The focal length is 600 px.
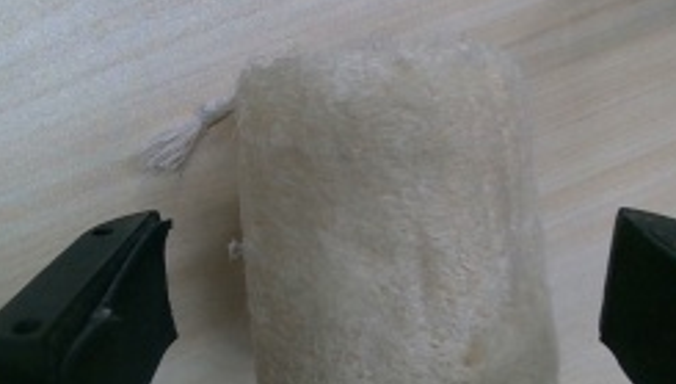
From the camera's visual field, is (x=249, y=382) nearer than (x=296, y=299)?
No

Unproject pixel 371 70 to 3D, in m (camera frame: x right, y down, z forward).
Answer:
(0.005, -0.020, 0.100)

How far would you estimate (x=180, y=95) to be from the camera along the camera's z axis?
14.5cm

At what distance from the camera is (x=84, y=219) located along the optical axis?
142mm

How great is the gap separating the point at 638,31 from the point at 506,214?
0.356ft

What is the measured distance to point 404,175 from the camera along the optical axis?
3.99 inches

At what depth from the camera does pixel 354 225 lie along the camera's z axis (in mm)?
102

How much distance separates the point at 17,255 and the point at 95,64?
0.048 meters

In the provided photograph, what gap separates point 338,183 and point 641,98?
0.127m

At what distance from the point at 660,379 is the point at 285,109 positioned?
0.071 metres

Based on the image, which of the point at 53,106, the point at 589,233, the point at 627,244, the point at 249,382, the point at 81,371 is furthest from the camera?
the point at 589,233

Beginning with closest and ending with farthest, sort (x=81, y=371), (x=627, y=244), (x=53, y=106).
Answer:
(x=81, y=371)
(x=627, y=244)
(x=53, y=106)

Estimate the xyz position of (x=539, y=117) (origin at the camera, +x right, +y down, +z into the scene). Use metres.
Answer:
(0.058, -0.022, 0.175)

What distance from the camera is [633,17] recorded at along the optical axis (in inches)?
7.08

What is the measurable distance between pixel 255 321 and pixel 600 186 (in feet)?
0.395

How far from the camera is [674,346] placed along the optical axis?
0.082m

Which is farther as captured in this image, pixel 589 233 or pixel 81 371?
pixel 589 233

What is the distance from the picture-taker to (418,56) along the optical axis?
0.337ft

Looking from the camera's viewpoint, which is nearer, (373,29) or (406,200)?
(406,200)

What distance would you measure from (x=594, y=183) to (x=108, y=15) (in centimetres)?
14.3

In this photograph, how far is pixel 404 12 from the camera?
0.159 meters

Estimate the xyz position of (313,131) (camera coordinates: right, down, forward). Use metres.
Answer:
(-0.004, -0.010, 0.101)

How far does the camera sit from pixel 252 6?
0.483 feet
